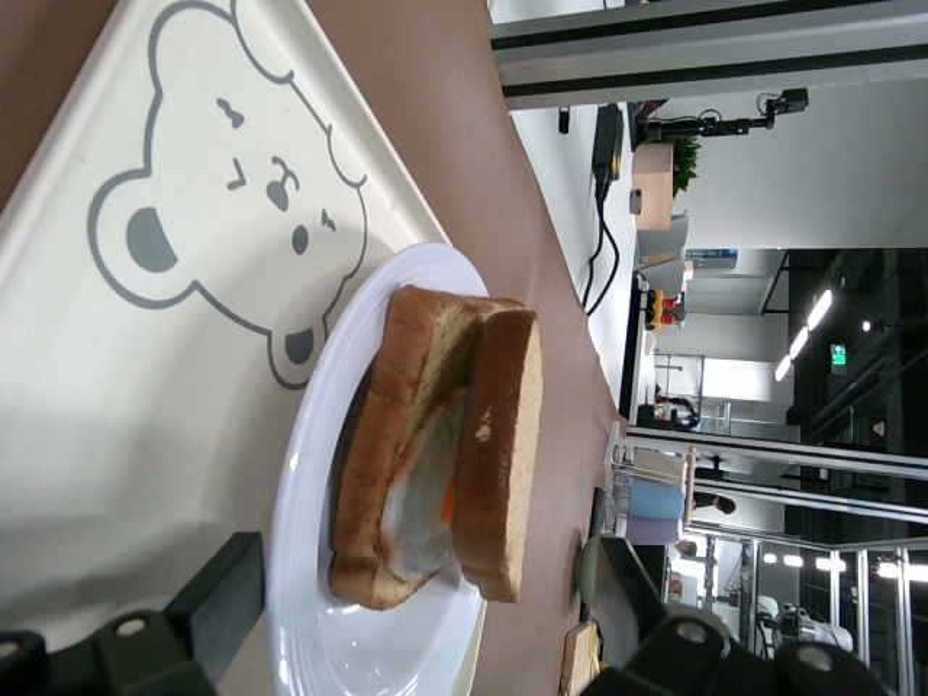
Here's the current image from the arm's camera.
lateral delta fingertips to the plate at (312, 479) 3.4 centimetres left
